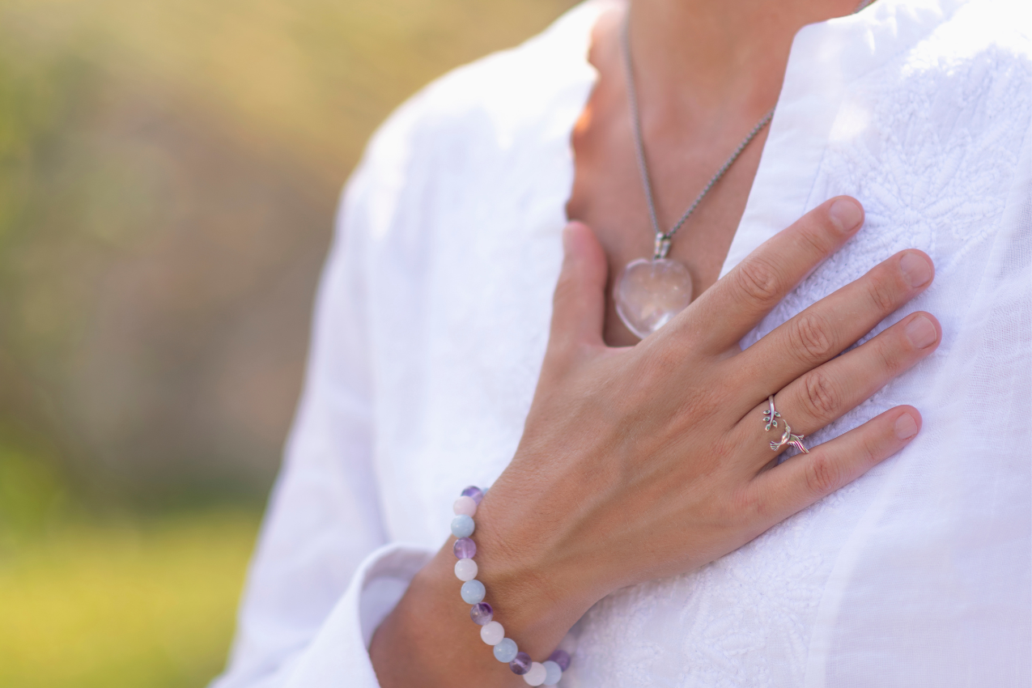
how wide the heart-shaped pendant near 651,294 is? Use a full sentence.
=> A gripper closing on the heart-shaped pendant near 651,294 needs an opening of about 2.7 cm.
